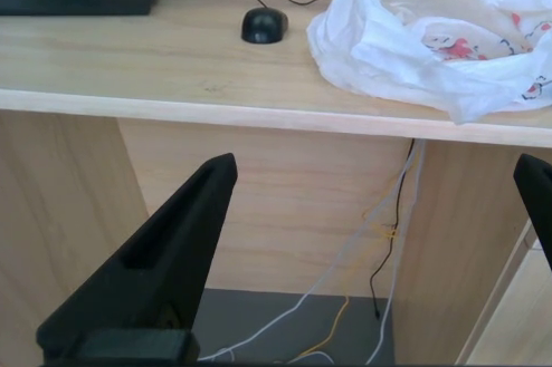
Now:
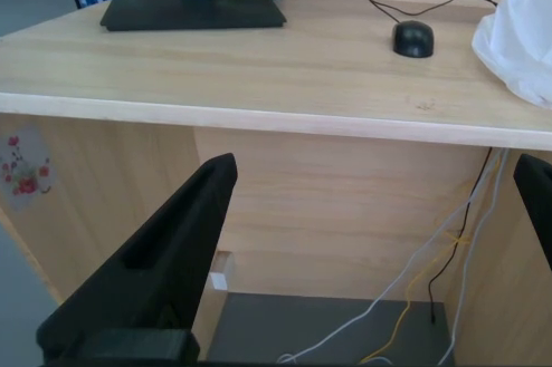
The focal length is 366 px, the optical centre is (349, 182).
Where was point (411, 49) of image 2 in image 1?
[254, 36]
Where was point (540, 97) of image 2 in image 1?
[336, 79]
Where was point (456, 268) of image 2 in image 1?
[395, 263]
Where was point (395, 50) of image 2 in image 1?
[242, 37]
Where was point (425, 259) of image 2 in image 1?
[363, 254]
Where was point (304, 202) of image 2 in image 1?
[236, 195]
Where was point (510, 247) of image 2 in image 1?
[426, 240]
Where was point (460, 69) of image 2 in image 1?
[295, 55]
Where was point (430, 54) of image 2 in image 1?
[278, 40]
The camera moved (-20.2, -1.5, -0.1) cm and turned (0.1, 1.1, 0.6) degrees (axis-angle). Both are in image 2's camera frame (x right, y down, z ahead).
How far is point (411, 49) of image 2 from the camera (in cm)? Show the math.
In image 1: (254, 36)
Lens distortion: small
Corrected for the turn = (254, 36) rotated by (-0.1, -1.1, -0.6) degrees = (245, 37)
Disparity in x = 245 - 411 = -166 px
Pixels from centre = 245 - 349 = -104 px
Depth = (focal length · move right - pixels from centre · move ahead) / disparity = (366 · (-20.2) - (-104) · (-0.1)) / (-166) = (-7393.2 - 10.4) / (-166) = -7403.6 / (-166) = 44.6 cm
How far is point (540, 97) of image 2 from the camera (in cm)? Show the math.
In image 1: (336, 79)
Lens distortion: small
Corrected for the turn = (336, 79) rotated by (-0.1, -1.1, -0.6) degrees = (328, 80)
Disparity in x = 328 - 540 = -212 px
Pixels from centre = 328 - 349 = -21 px
Depth = (focal length · move right - pixels from centre · move ahead) / disparity = (366 · (-20.2) - (-21) · (-0.1)) / (-212) = (-7393.2 - 2.1) / (-212) = -7395.3 / (-212) = 34.9 cm
